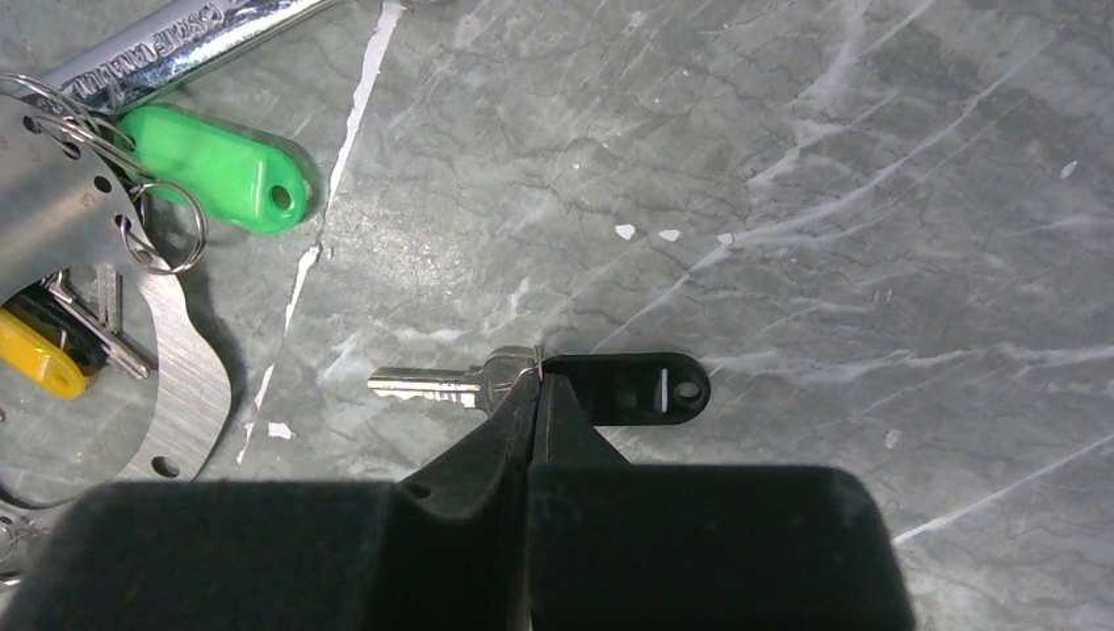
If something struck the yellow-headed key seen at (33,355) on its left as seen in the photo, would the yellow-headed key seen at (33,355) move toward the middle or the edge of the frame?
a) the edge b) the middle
b
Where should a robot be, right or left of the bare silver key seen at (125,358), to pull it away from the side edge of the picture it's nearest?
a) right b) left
a
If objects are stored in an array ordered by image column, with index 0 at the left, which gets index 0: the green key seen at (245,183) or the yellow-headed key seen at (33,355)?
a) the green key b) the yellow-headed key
b
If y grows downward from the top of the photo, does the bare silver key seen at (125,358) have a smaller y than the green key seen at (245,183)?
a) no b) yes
a
